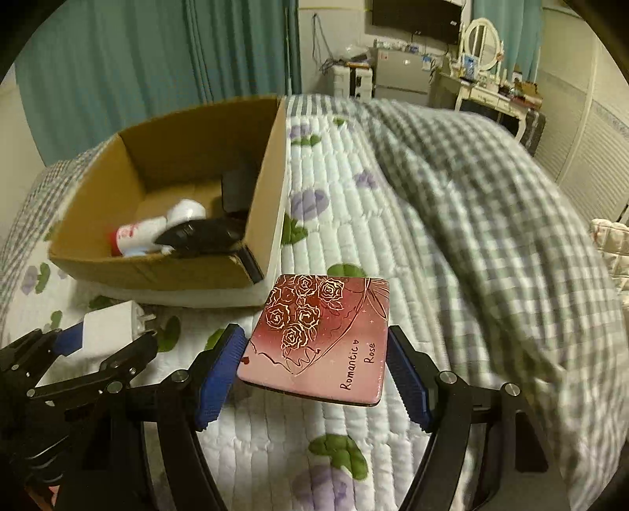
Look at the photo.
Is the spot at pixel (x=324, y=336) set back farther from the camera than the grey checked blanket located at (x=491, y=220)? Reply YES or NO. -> NO
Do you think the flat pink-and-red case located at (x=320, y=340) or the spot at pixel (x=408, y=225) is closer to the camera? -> the flat pink-and-red case located at (x=320, y=340)
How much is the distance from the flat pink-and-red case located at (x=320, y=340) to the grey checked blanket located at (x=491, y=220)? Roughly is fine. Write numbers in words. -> eighteen centimetres
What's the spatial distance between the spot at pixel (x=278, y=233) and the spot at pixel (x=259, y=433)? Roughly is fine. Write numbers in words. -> sixteen centimetres
